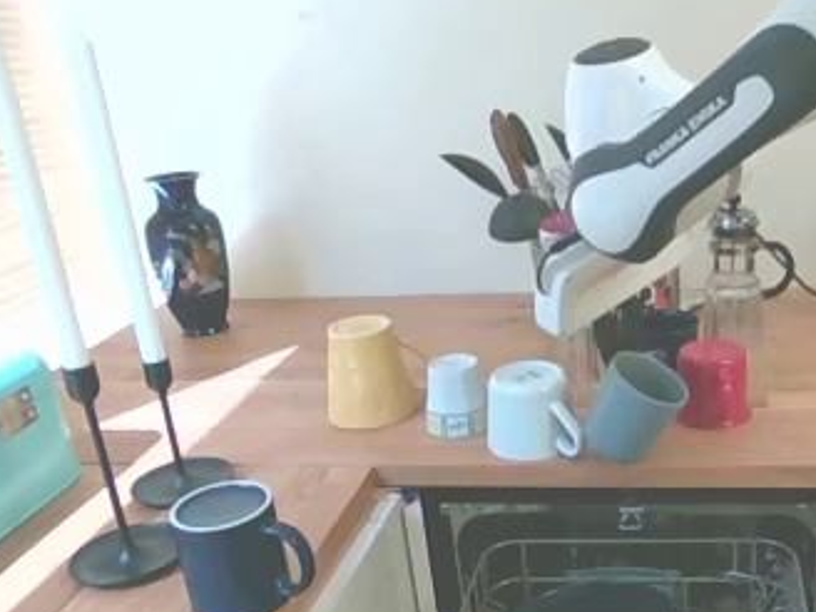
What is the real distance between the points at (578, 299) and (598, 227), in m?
0.166
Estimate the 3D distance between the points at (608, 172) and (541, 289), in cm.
18.9
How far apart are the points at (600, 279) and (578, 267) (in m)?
0.042
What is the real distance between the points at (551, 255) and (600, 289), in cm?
7.5
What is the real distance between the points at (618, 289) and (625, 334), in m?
0.081
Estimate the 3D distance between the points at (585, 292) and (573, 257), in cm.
3.8
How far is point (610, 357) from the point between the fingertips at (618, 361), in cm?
2.5
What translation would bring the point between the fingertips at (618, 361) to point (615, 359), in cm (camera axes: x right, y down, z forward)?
-0.5, -0.1, -2.7
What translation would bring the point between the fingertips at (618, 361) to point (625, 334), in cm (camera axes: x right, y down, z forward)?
0.6, -2.8, -2.4
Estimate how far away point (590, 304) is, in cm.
96.0
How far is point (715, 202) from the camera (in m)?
0.814
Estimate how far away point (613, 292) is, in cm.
97.6
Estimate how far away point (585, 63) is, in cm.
83.4
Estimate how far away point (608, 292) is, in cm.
97.0
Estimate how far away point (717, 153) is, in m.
0.697
